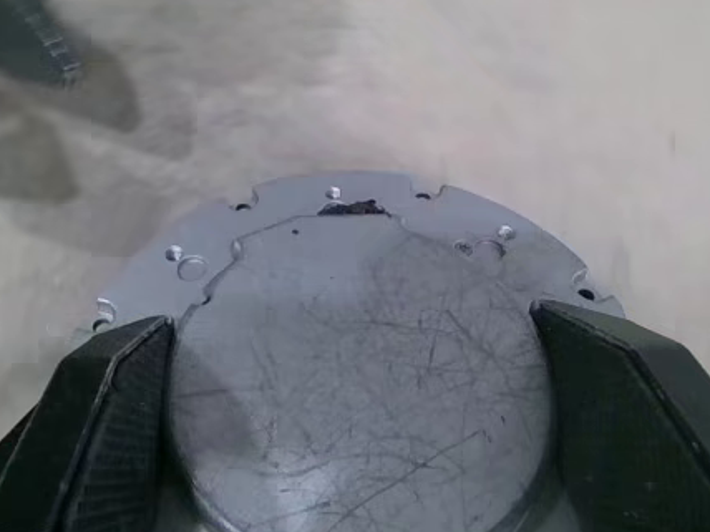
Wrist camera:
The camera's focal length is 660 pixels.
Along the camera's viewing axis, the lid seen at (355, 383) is 94 millimeters out.
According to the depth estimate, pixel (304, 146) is 182 millimeters from the camera.
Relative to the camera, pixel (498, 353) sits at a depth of 98 millimeters.
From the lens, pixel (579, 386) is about 90 millimeters away.
